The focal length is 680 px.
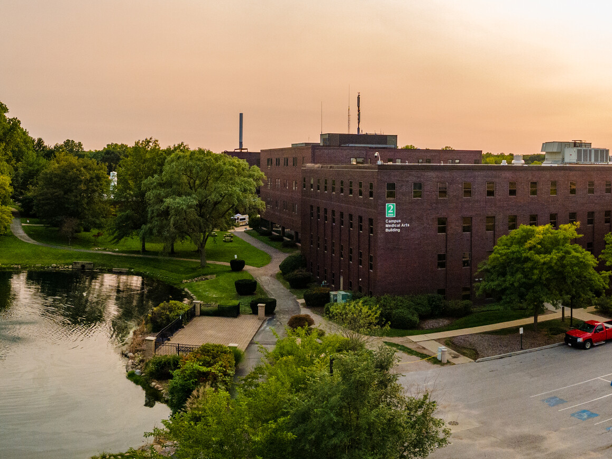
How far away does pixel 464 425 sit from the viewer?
98.0ft

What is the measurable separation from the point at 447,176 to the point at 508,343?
15926mm

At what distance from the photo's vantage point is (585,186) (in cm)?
6119

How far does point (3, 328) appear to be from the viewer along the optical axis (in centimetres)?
5121

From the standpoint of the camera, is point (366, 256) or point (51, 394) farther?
point (366, 256)

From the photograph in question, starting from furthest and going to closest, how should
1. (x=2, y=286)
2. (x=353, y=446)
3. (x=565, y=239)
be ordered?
(x=2, y=286) → (x=565, y=239) → (x=353, y=446)

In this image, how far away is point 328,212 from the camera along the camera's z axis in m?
64.6

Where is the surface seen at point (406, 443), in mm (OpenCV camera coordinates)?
(3290, 6999, 22091)

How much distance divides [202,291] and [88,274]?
19.5 m

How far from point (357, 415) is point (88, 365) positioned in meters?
27.1

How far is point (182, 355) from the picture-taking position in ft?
130

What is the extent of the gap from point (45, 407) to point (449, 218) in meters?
32.5

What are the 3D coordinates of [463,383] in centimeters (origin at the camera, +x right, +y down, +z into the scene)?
(841, 822, 3586)

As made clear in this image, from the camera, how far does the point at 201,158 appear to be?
256 feet

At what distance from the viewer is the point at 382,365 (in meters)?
23.2

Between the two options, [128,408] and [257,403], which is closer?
[257,403]

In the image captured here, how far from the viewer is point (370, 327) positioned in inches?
1466

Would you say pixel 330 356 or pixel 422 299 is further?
pixel 422 299

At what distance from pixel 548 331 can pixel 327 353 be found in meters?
23.6

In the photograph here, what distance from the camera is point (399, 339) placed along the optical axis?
45.1 meters

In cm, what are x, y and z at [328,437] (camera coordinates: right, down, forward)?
(66, 589, 1938)

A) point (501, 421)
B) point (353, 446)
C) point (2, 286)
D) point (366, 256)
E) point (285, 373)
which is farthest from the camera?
point (2, 286)

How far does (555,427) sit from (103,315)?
38.5m
